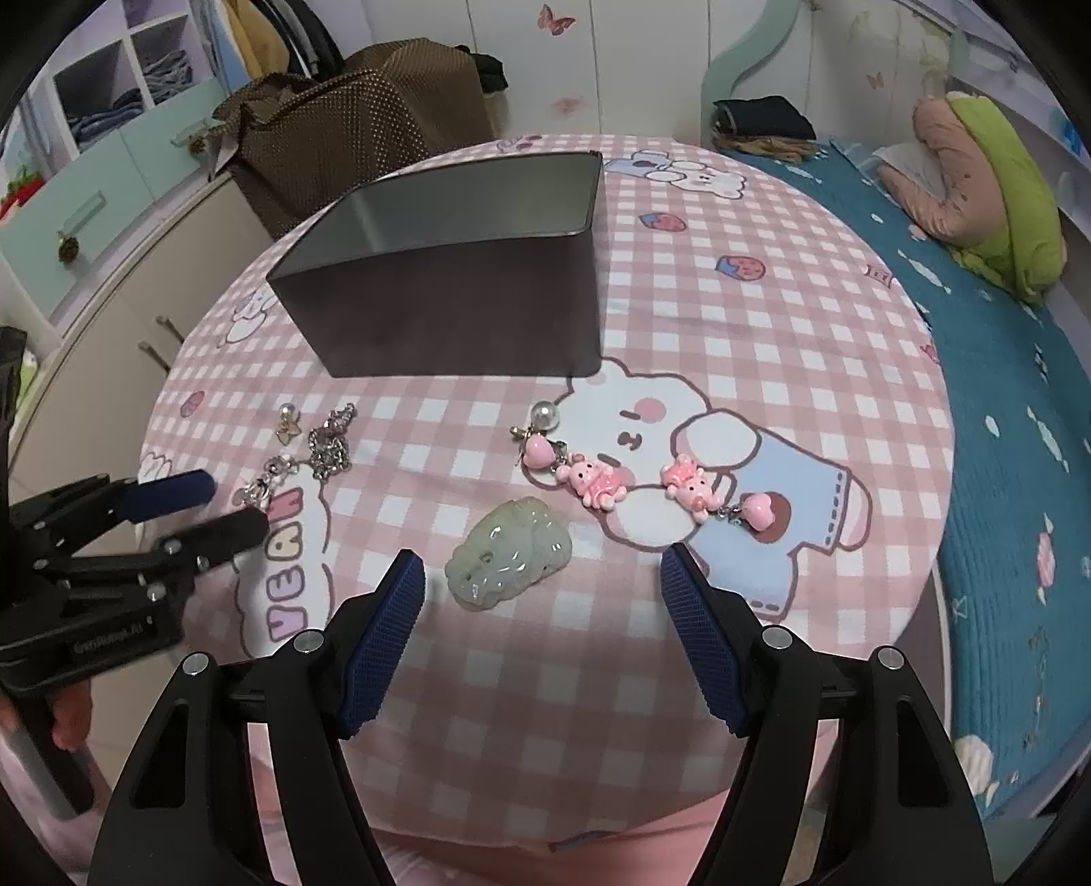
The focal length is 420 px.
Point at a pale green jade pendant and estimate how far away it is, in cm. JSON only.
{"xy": [508, 558], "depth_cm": 14.0}
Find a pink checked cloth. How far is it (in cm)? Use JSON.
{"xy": [783, 327], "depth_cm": 17.9}
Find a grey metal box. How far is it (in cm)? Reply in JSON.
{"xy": [464, 287], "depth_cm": 14.4}
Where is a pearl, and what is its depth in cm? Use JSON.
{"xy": [543, 412], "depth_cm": 15.9}
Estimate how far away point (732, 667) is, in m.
0.068
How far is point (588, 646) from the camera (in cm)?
12.1
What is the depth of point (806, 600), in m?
0.114
